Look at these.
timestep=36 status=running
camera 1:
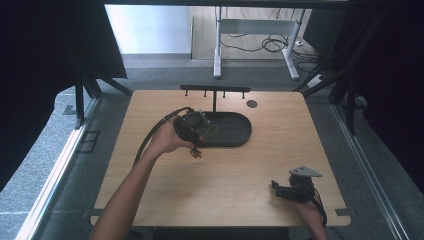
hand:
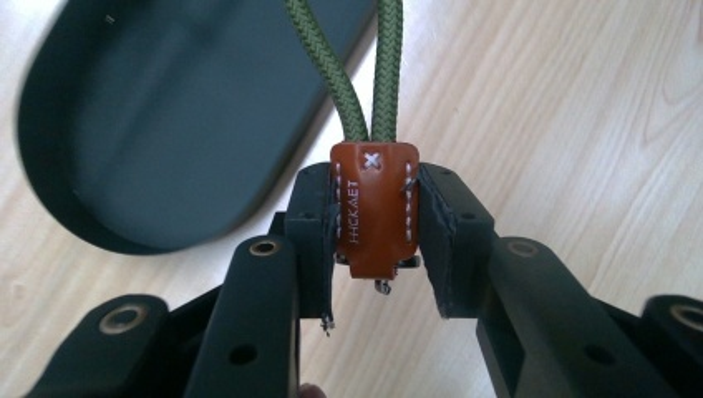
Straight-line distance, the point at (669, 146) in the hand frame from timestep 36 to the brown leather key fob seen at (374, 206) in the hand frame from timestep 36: 8.7 in.
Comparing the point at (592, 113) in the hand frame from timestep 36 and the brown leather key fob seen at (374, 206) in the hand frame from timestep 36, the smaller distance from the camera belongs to the brown leather key fob seen at (374, 206) in the hand frame from timestep 36.
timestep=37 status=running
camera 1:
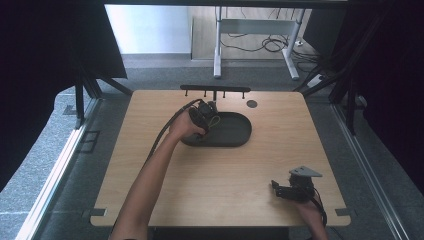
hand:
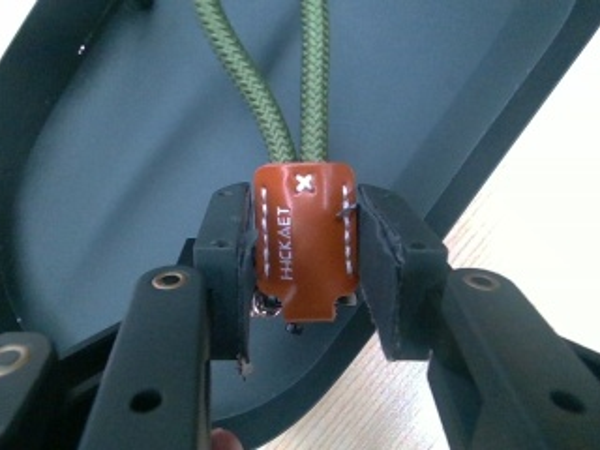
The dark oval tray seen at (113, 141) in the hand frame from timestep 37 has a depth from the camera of 6.4 in.
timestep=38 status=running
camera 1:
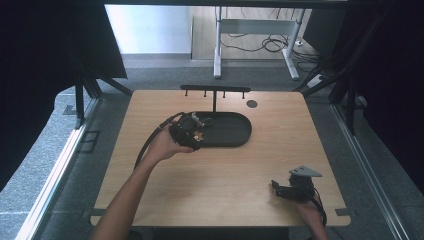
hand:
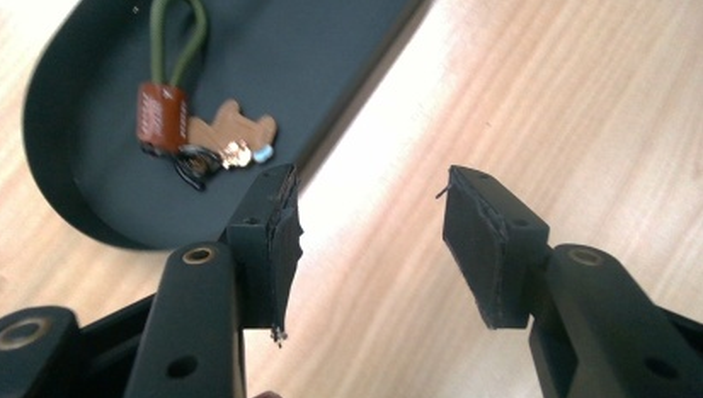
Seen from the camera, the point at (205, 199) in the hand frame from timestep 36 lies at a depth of 9.0 in.
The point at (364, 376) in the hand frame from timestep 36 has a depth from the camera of 8.6 in.
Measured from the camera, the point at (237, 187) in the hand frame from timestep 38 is 8.6 in away.
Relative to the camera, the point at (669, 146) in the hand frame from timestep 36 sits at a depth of 8.5 in.
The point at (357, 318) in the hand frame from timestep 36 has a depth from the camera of 8.7 in.
